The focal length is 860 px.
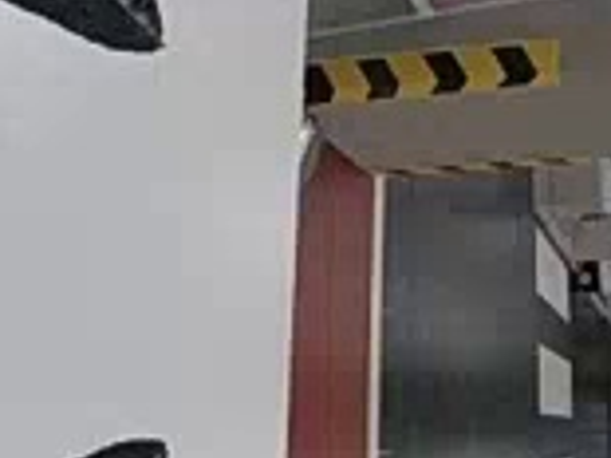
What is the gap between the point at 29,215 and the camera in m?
0.39

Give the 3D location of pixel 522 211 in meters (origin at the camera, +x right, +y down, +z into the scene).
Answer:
(1.596, -0.132, 6.136)

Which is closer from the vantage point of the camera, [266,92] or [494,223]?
[266,92]

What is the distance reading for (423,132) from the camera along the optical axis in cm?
263.7

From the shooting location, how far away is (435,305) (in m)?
3.92

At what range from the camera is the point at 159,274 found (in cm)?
47.1

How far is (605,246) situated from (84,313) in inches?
337.95

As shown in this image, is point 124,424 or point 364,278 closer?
point 124,424

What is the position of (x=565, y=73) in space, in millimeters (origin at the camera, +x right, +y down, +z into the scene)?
(674, -407, 2145)

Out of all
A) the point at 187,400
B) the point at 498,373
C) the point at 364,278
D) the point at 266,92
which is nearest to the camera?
the point at 187,400

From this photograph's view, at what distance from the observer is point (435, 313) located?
3.92 m

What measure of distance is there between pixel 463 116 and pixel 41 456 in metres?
2.22

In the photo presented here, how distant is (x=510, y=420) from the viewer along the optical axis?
209.36 inches

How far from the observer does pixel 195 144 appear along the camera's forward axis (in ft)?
1.68

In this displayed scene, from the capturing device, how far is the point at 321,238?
282.7 centimetres

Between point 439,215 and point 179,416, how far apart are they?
12.106 feet

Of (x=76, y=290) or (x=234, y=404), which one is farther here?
(x=234, y=404)

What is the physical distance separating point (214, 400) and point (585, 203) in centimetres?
698.9

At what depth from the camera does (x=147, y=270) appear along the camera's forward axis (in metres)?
0.46

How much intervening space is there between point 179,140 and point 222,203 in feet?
0.18

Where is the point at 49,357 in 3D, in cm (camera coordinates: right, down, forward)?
(-10.5, 5.5, 39.5)

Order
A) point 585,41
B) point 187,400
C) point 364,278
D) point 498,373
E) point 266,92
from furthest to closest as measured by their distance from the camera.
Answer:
point 498,373, point 364,278, point 585,41, point 266,92, point 187,400

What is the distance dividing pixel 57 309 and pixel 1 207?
0.170 feet
